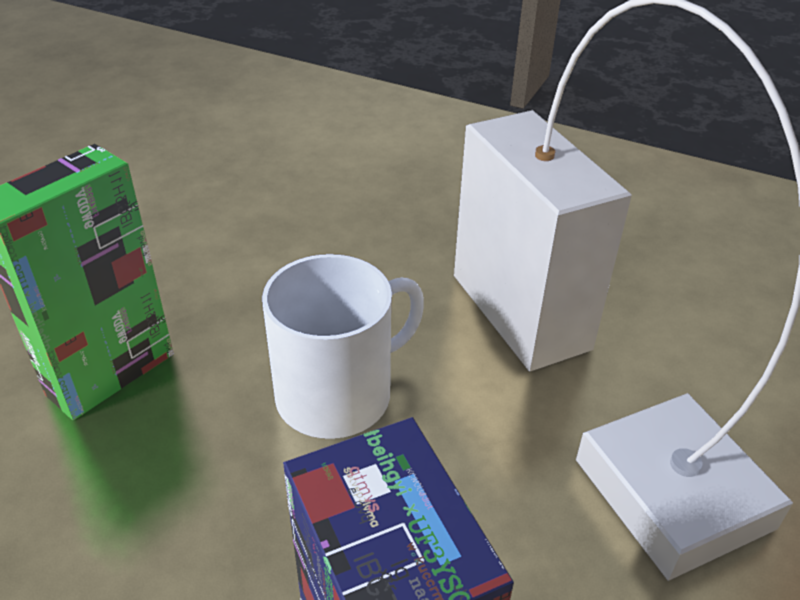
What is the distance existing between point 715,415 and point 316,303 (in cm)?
31.2

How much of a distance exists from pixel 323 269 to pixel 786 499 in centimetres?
34.4

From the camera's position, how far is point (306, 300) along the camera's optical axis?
599 mm

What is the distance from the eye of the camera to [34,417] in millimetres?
592

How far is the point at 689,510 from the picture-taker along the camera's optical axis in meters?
0.502

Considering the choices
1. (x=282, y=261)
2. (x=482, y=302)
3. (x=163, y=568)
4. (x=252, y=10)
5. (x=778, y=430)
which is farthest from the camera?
(x=252, y=10)

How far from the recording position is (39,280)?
1.680 feet

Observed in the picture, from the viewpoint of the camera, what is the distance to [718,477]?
1.709 ft

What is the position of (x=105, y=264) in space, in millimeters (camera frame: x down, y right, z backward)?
(-24, -201, -547)

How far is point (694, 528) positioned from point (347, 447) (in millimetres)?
254

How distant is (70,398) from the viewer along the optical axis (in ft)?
1.894

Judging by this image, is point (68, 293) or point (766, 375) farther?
point (68, 293)

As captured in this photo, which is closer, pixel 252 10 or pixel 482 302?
pixel 482 302

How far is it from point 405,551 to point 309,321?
31.2 cm

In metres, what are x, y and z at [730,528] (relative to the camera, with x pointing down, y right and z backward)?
(0.140, 0.203, -0.493)

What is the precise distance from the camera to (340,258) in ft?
1.898

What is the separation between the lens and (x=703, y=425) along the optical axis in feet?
1.816
